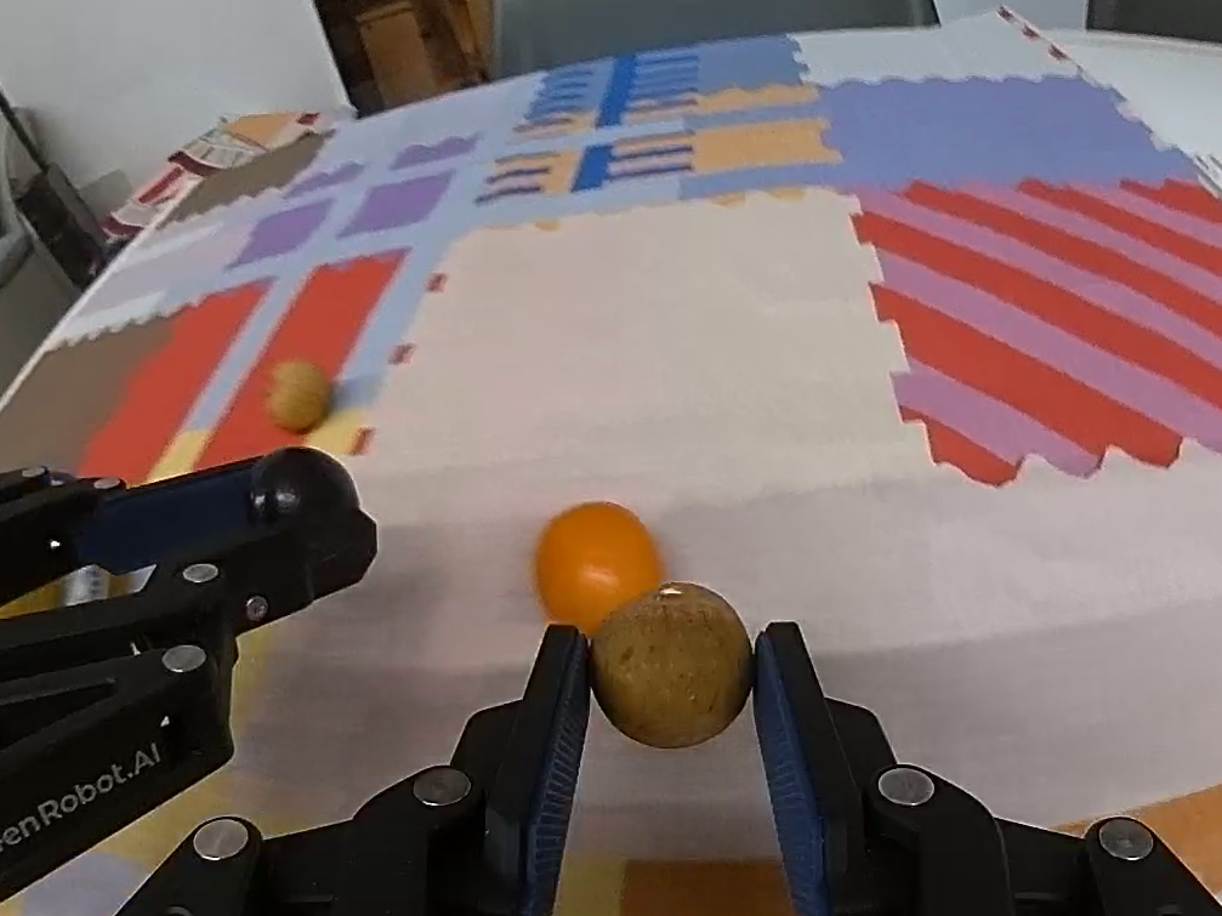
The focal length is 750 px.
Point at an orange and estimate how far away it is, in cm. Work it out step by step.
Pixel: (596, 557)
Edges: (536, 600), (644, 525)
Size in the image = sqrt((644 - 536)^2 + (600 - 525)^2) = 131 px
True size: about 3.1 cm
Distance from the camera = focal length * true size / size in the image = 750 * 3.1 / 131 = 17.7 cm
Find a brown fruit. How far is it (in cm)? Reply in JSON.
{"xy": [675, 669], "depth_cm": 11.0}
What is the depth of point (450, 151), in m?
0.44
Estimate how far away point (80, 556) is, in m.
0.12
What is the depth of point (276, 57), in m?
1.31
